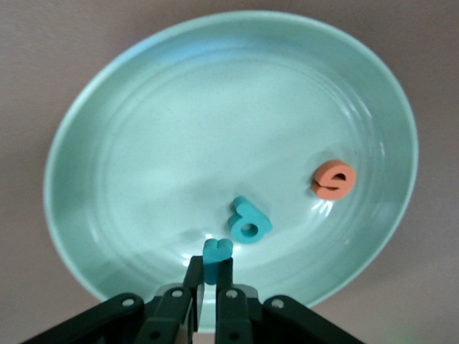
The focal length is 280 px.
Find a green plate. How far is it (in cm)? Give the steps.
Position in the image: (143, 143)
Opposite edges: (50, 151), (417, 163)
Size in pixels = √((417 - 50)² + (163 - 151)²) = 367 px
Actual size ≈ 18.2 cm
Depth = focal length × actual size / size in pixels = 280 × 18.2 / 367 = 13.9 cm
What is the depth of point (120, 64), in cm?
10.5
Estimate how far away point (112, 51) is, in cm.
12.6
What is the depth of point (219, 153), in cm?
15.6
